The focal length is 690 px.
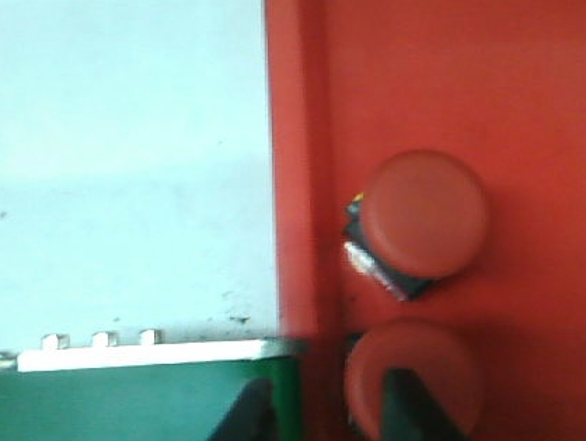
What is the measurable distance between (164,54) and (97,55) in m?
0.027

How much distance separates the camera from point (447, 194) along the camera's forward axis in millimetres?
195

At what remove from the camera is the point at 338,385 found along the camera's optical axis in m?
0.243

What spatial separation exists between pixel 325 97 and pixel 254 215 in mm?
55

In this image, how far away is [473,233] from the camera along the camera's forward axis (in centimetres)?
19.3

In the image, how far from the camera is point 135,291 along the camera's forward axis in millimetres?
272

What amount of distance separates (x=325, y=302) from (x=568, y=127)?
125 mm

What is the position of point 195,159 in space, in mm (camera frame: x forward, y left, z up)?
(282, 39, 25)

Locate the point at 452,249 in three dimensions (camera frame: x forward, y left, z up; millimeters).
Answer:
(193, -45, -8)

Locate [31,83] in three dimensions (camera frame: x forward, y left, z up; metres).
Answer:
(0.290, 0.106, 0.056)

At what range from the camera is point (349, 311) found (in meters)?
0.265

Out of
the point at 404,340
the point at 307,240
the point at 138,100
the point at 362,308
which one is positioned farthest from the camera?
the point at 138,100

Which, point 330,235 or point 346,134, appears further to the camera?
point 346,134

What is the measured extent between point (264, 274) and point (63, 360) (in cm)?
9.1

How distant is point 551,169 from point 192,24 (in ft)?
0.521

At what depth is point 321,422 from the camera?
232 mm

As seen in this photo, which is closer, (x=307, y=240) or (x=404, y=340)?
(x=404, y=340)

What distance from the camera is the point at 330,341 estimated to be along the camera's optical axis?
245 mm

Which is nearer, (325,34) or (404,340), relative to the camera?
(404,340)

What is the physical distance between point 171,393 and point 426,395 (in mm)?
113

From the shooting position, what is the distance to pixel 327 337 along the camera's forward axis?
24.3 cm

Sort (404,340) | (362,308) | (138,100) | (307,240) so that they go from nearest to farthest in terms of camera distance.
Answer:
(404,340) → (307,240) → (362,308) → (138,100)

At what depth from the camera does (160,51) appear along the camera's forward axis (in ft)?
0.956
